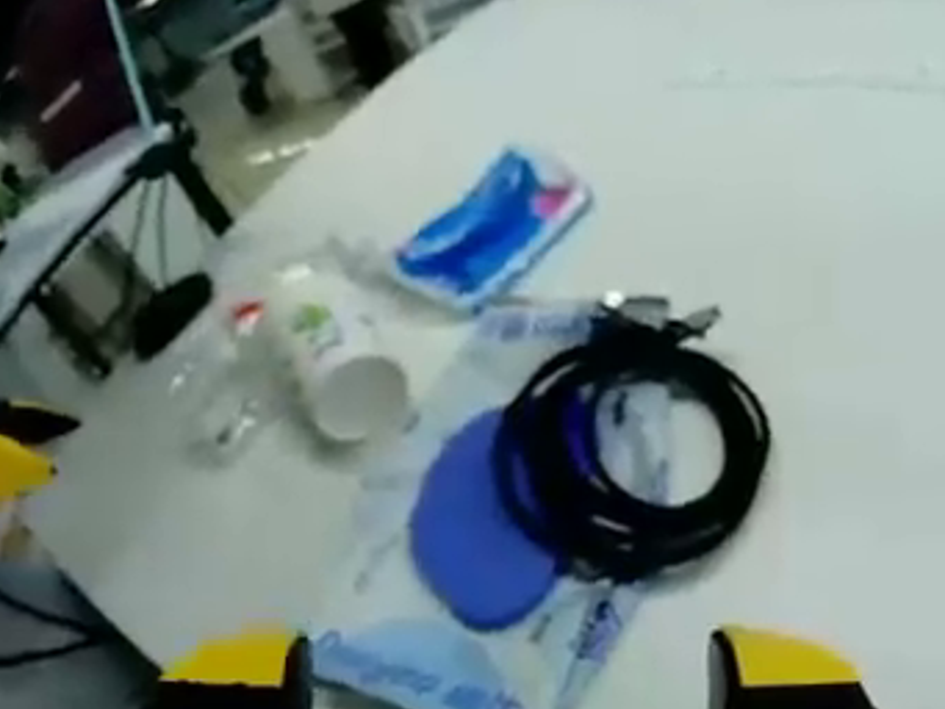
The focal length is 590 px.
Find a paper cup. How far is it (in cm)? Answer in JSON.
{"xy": [317, 322], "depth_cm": 29.2}
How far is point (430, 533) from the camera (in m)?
0.239
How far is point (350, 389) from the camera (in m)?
0.282
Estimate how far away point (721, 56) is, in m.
0.488
